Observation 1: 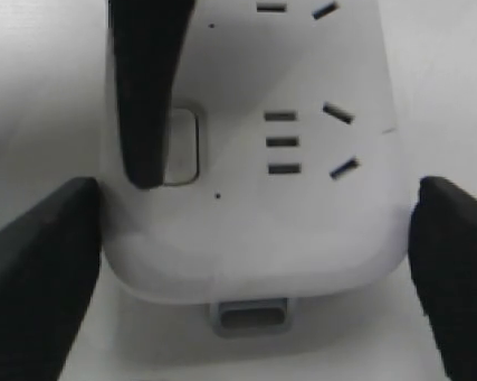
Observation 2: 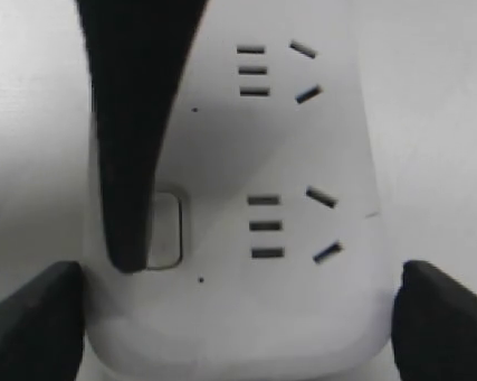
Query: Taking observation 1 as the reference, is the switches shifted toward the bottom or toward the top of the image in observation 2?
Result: toward the bottom
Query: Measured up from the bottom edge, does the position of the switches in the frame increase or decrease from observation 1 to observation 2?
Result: decrease
